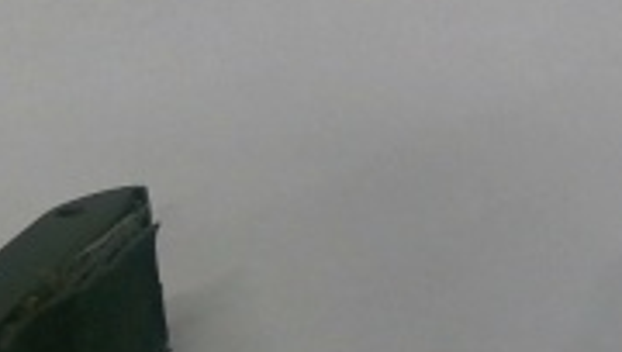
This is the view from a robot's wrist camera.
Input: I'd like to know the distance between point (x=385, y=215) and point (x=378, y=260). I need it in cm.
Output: 0.8
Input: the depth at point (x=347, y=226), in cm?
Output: 11.6
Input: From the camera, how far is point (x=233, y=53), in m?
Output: 0.143
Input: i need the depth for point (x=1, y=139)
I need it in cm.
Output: 13.4
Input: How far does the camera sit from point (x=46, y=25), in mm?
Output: 151
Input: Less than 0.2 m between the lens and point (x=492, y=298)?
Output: yes
